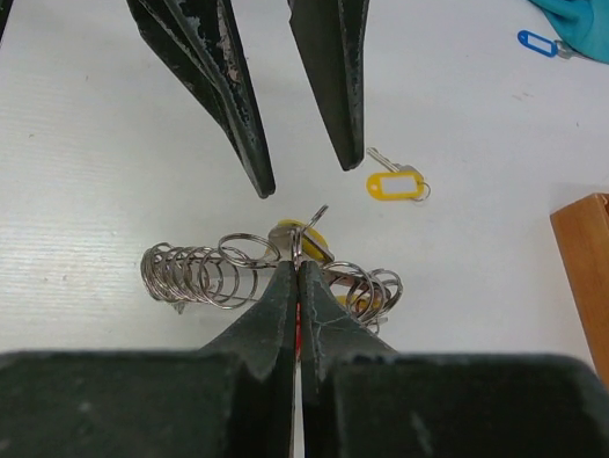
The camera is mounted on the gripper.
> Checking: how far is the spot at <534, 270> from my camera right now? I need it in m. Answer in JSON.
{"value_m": 0.366}
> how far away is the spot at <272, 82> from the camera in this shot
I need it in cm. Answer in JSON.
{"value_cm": 36.2}
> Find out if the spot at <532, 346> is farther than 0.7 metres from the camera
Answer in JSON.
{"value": false}
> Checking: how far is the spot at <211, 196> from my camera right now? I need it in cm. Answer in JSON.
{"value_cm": 31.2}
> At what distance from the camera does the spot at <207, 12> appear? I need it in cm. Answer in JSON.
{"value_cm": 11.3}
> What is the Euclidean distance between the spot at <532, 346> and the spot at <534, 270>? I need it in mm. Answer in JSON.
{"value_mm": 62}
